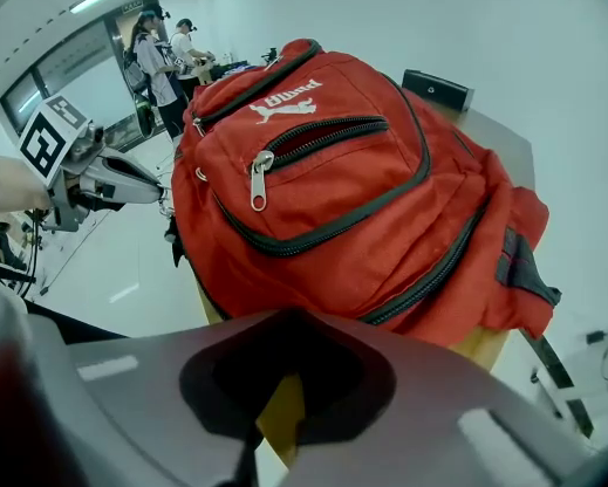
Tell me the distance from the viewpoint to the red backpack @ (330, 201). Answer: I'd say 0.13 m.
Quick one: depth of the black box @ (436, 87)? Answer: The black box @ (436, 87) sits about 0.38 m away.
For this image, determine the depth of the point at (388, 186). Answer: Estimated at 0.14 m.
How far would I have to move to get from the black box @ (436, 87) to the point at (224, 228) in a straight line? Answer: It comes to 0.75 m.
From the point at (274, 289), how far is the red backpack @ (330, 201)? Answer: Just about 0.07 m.
